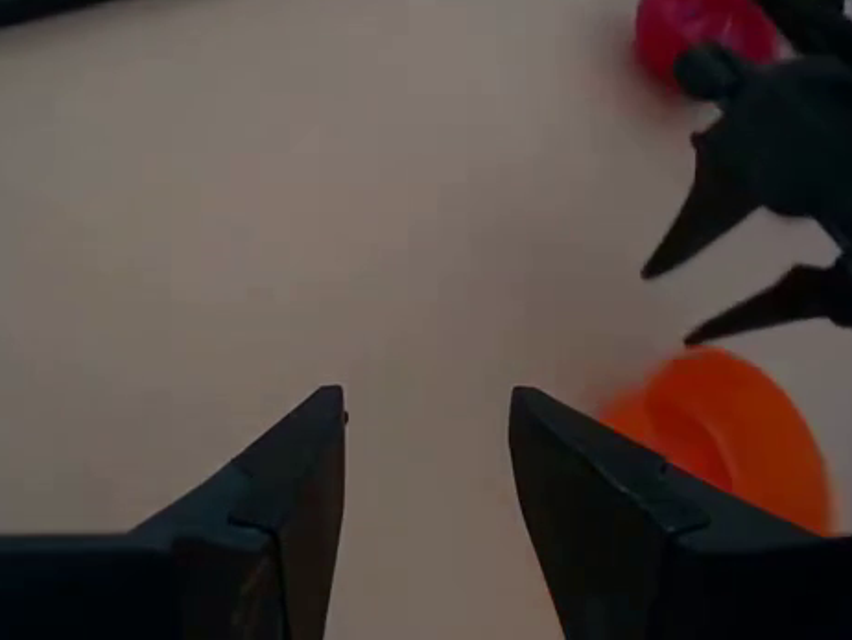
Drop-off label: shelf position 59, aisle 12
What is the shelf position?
Shelf position 59
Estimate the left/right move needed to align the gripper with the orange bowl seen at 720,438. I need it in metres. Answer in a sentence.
Relative to the jaws, the side-to-side position of the orange bowl seen at 720,438 is 0.16 metres right.
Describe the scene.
Two dark gripper jaws reach in from the bottom over a plain, pale surface. Another dark gripper comes in from the right, near a rounded orange object. A pinkish-red object sits at the top right, and the picture is dim.
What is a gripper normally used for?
It is normally used for grasping and moving objects.
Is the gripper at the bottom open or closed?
The gripper is open, with a clear gap between its jaws.
